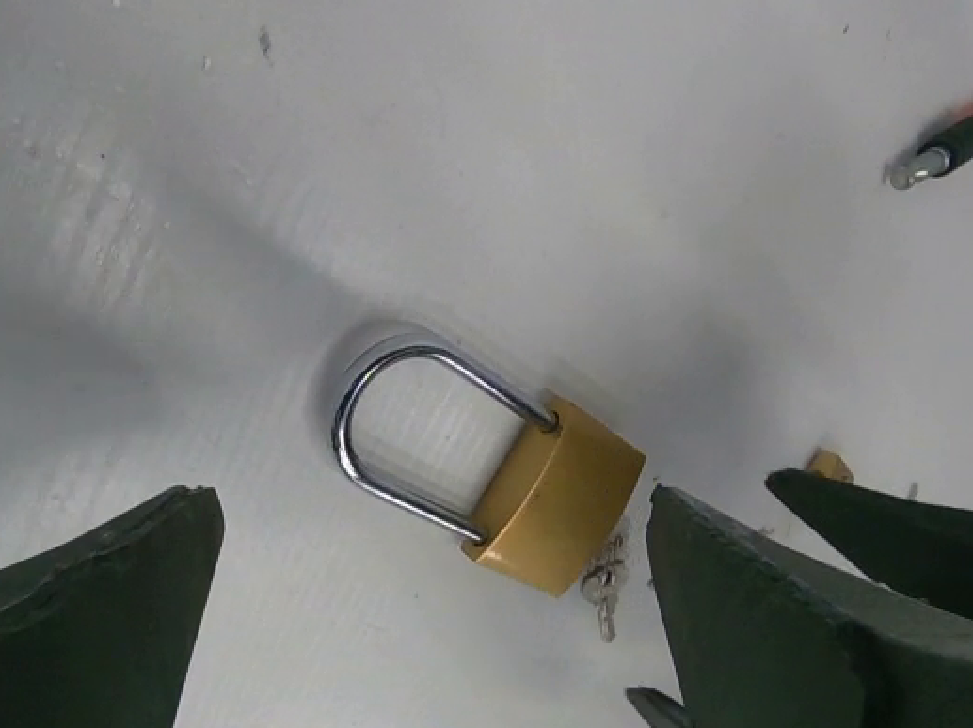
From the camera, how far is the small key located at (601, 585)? Looks like 283 millimetres.
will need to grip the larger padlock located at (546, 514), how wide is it Looks like 46 millimetres.
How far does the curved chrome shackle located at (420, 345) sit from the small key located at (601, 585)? Around 137 millimetres, point to point.
